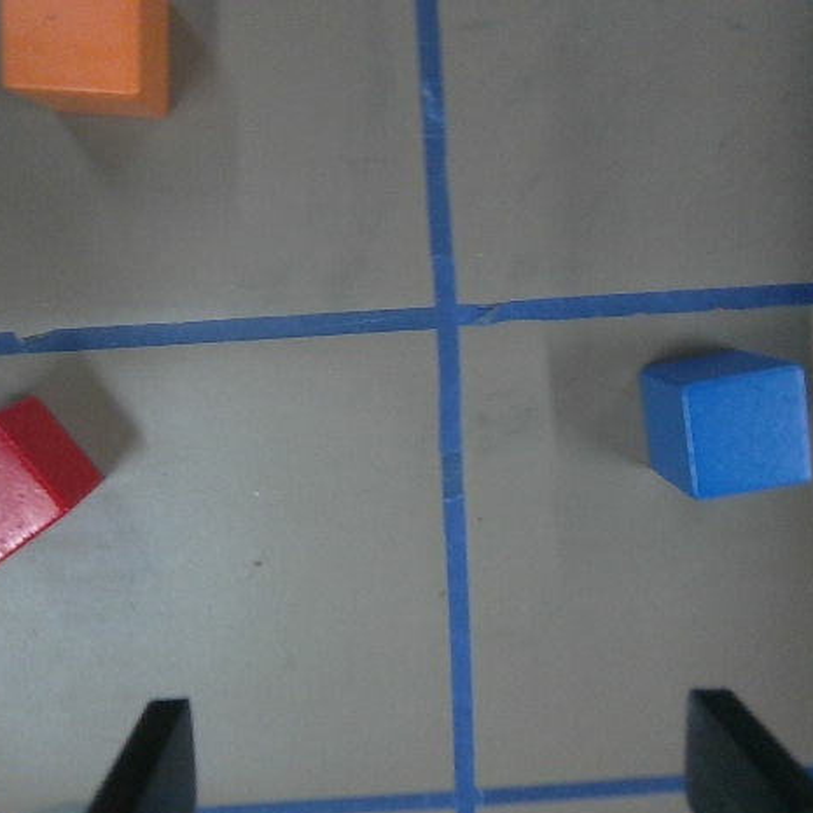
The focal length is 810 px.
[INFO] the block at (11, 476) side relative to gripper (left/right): left
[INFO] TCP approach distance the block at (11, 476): 0.164 m
